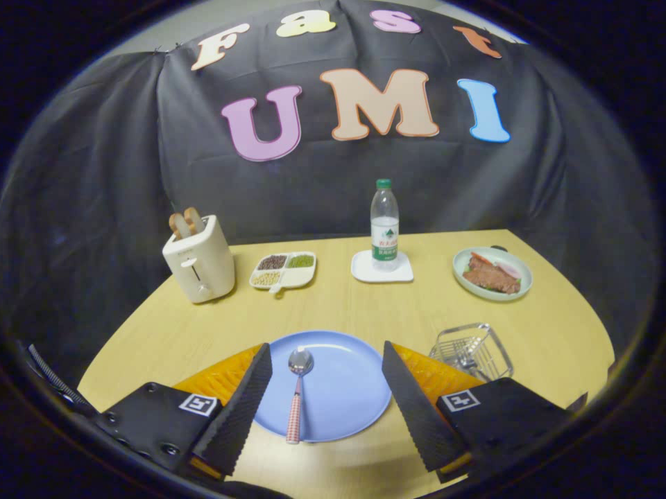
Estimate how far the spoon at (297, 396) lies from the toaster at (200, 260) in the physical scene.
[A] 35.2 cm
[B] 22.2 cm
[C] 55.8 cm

[A] 35.2 cm

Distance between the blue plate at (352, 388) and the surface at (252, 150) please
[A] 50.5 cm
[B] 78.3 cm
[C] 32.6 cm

[B] 78.3 cm

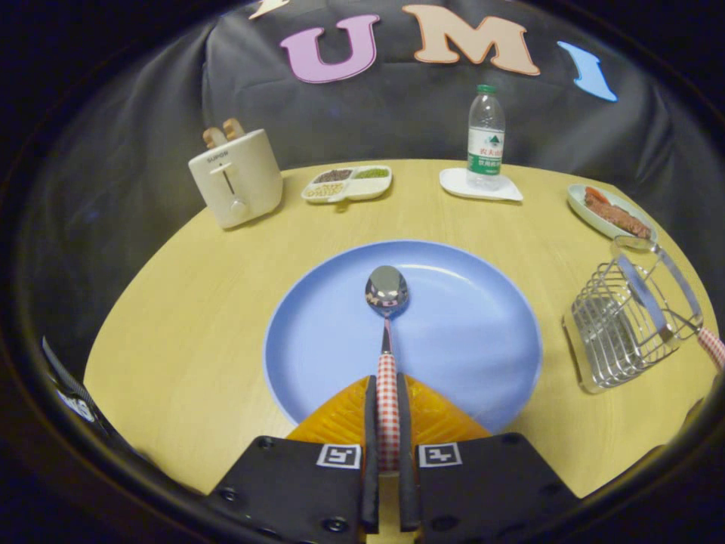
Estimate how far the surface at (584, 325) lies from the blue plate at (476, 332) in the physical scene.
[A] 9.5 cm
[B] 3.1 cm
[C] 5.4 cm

[A] 9.5 cm

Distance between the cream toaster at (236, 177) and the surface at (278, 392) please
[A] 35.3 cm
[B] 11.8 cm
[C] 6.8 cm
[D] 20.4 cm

[A] 35.3 cm

